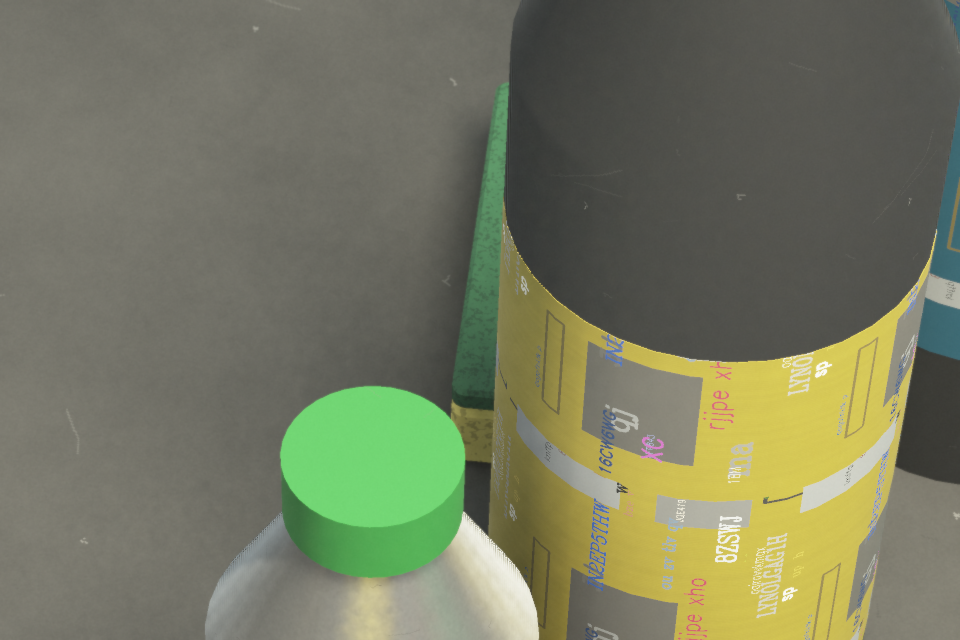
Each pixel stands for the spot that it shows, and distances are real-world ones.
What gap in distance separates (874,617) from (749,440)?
0.490ft

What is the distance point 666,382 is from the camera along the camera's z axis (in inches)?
22.84

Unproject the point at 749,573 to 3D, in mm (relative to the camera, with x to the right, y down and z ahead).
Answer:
(49, 46, 618)

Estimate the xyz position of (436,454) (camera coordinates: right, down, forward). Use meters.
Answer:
(-0.007, 0.022, 0.556)

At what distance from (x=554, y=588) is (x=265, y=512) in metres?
0.123

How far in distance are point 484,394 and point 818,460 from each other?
0.148 meters

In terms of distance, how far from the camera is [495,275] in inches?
29.89

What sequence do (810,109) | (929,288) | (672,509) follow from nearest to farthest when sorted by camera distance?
(810,109) < (672,509) < (929,288)

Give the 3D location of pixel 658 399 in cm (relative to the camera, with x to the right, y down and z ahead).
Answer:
(3.0, 1.4, 58.4)

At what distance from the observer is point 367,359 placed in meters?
0.774

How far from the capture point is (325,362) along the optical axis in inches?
30.44

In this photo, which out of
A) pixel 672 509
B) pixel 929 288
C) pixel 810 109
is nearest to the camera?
pixel 810 109

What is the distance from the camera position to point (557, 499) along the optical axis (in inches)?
24.35

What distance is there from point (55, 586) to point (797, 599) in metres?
0.179

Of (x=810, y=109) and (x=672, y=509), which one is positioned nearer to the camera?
(x=810, y=109)

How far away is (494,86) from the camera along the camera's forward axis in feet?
2.742

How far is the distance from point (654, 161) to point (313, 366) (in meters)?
0.237

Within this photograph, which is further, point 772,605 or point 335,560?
point 772,605

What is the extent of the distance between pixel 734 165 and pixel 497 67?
0.300 meters

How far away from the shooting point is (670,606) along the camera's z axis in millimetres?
624

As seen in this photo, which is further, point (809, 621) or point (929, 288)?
point (929, 288)

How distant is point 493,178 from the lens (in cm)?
78.0

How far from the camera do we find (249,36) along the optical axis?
84.5cm
